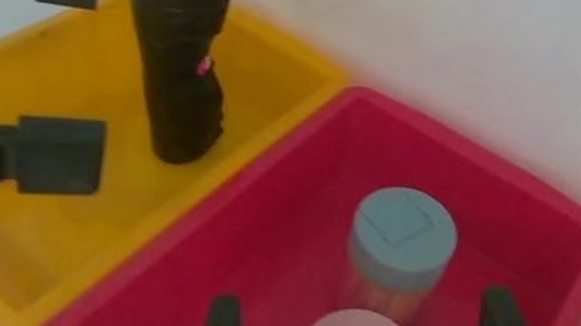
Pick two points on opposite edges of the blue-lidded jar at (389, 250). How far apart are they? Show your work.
Actual size ≈ 4.6 cm
Edges: (350, 238), (444, 268)
Size in the image = √((444 - 350)² + (268 - 238)²) = 99 px
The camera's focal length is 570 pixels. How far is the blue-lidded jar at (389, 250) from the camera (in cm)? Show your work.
Depth = focal length × actual size / size in the image = 570 × 4.6 / 99 = 26.5 cm
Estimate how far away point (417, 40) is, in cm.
35.9
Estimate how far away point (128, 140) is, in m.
0.407
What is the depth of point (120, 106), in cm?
42.5
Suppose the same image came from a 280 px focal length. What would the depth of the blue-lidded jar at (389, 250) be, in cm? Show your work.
Depth = focal length × actual size / size in the image = 280 × 4.6 / 99 = 13.0 cm
